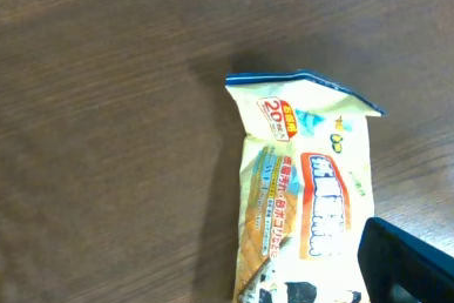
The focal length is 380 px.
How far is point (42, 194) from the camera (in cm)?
33.5
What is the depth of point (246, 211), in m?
0.323
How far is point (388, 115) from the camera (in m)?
0.364
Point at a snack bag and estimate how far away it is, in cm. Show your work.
Location: (307, 206)
Endpoints: (241, 194), (371, 192)
Apparent span = √((371 − 241)² + (194 − 192)²) = 130 px
True span ≈ 10.9 cm
Distance from the camera = focal length × true span / apparent span = 380 × 10.9 / 130 = 31.9 cm
